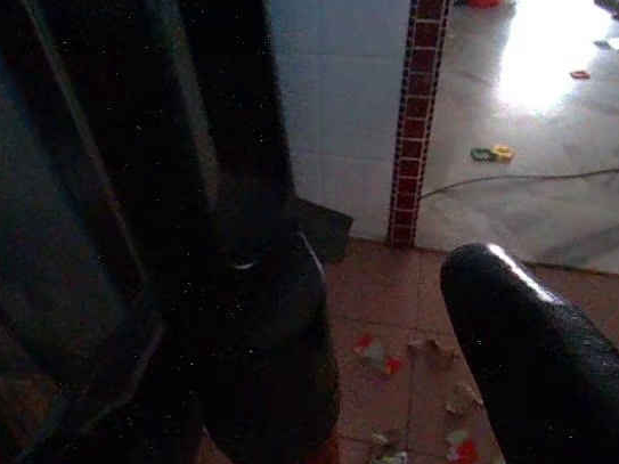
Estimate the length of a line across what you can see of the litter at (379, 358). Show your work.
Physical size ≈ 10.6 cm
Opposite edges: (359, 338), (394, 373)
Apparent size = √((394 - 359)² + (373 - 338)²) = 49 px
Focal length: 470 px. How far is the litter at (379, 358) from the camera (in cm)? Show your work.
Distance from the camera = focal length × physical size / apparent size = 470 × 10.6 / 49 = 101.7 cm
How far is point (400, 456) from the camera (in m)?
0.81
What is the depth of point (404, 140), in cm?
105.2
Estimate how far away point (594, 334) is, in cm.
6.8
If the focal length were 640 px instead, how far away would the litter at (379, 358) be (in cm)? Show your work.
Distance from the camera = focal length × physical size / apparent size = 640 × 10.6 / 49 = 138.4 cm
